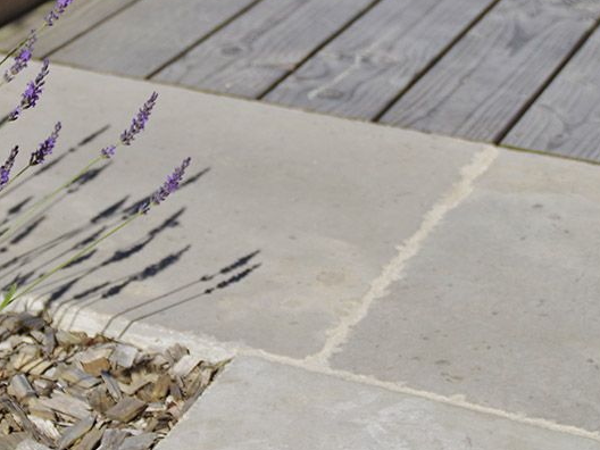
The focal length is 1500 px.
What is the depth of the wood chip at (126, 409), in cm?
260.5
